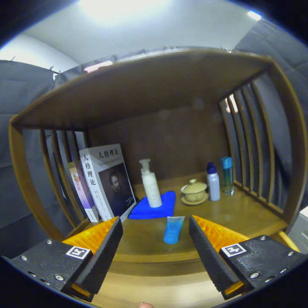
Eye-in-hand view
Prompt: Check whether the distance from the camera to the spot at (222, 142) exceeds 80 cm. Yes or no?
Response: No

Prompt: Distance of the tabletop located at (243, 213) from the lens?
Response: 27.4 cm or so.

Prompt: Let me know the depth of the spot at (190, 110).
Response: Depth: 47.9 cm.

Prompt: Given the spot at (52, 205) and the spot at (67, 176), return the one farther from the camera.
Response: The more distant is the spot at (52, 205).

